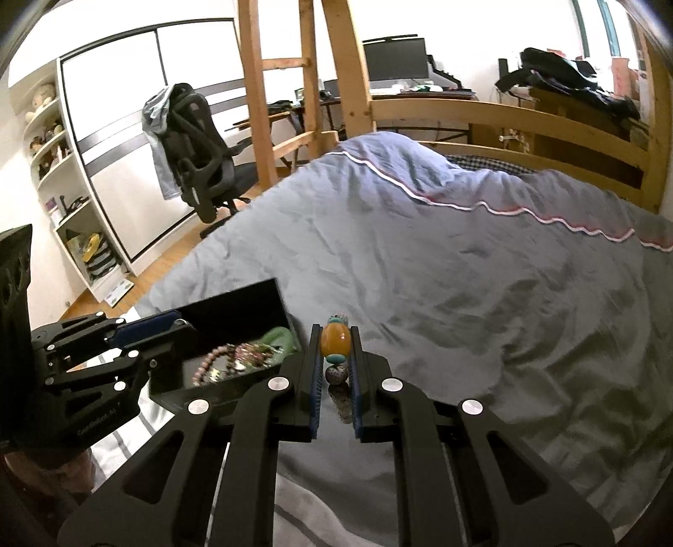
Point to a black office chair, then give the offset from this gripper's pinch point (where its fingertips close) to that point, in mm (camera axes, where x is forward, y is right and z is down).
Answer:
(202, 152), offset (1060, -742, -703)

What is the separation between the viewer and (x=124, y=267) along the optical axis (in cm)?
160.8

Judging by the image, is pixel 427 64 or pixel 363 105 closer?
pixel 363 105

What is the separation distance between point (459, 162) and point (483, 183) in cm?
21.8

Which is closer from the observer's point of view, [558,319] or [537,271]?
[558,319]

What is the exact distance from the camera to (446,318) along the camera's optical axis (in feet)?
0.94

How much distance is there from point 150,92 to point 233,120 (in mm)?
911

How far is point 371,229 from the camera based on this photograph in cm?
41.8

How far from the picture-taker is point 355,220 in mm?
433

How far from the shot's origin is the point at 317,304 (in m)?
0.35

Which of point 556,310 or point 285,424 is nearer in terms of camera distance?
point 285,424

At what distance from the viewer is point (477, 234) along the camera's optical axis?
36.9cm

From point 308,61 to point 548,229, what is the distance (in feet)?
2.66

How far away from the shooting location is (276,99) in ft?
6.71

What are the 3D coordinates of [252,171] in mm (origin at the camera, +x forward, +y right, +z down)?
(1450, -517, -620)

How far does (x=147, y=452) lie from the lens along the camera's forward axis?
0.04 metres

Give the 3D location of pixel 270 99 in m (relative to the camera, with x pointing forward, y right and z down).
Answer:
(2.076, -0.645, -1.684)

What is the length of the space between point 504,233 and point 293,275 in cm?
34.4
